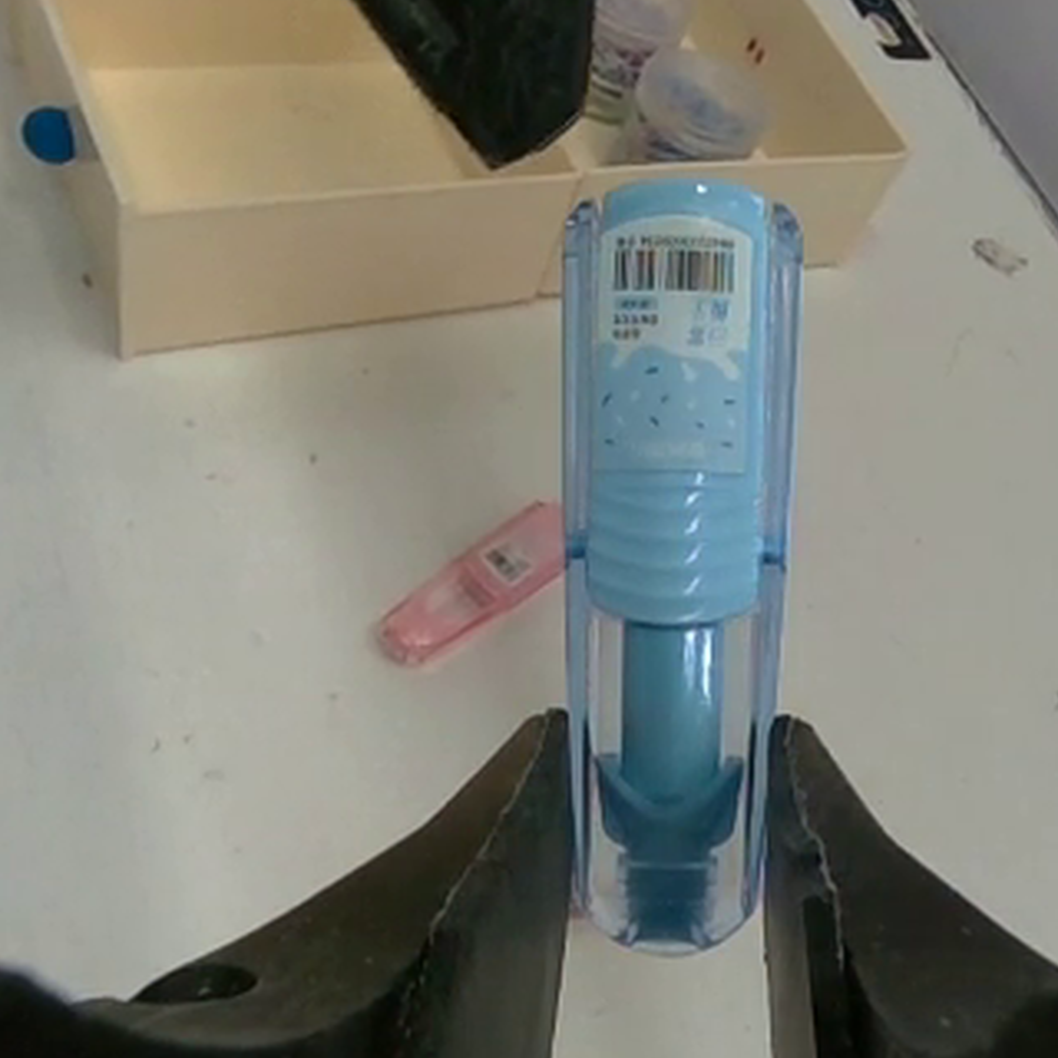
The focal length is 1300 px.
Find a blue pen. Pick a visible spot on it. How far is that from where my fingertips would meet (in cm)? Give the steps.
Where the fingertips would meet: pixel (670, 752), depth ≈ 14.9 cm
Blue pen: pixel (682, 266), depth ≈ 13.6 cm
Forward = object depth - fingertip depth = 13.6 - 14.9 = -1.3 cm
Right of the fingertips ≈ 0.2 cm
Down from the fingertips ≈ -5.2 cm
Distance = sqrt(forward^2 + right^2 + down^2) = sqrt((-1.3)^2 + 0.2^2 + (-5.2)^2) = 5.4 cm
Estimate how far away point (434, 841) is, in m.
0.106
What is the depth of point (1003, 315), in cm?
66.0
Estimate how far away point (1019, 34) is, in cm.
75.7
